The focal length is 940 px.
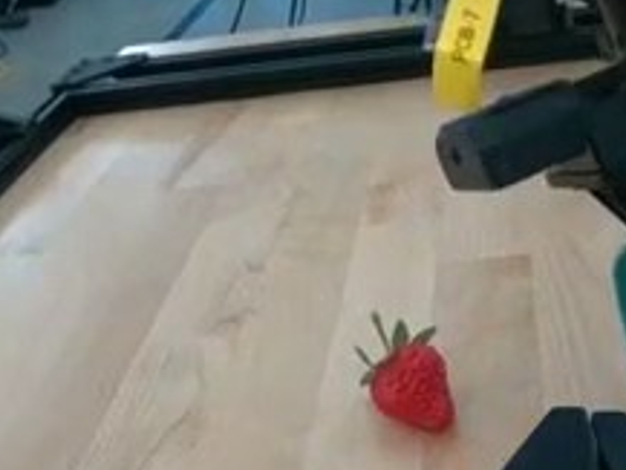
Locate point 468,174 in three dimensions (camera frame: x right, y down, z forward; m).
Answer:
(0.044, -0.017, 0.260)

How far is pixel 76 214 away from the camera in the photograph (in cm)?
62.5

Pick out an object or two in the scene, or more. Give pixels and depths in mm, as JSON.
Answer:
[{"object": "small red strawberry", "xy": [411, 382], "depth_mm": 361}]

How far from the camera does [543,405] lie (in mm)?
361

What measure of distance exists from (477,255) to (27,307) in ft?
0.79

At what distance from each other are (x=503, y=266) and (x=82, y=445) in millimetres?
209

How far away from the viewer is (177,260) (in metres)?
0.54

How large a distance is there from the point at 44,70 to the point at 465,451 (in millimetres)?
3661

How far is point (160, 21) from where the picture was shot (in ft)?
13.91

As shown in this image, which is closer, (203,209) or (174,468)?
(174,468)

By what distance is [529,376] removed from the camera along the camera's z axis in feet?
1.25

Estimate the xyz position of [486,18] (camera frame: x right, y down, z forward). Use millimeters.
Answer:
(47, -58, 252)

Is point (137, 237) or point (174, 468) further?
point (137, 237)

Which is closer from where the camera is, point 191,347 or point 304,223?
point 191,347

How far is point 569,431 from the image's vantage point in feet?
0.31

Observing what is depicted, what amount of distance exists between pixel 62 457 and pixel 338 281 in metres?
0.15

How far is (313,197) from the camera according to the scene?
0.58m

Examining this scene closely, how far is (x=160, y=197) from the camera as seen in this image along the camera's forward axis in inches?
24.50
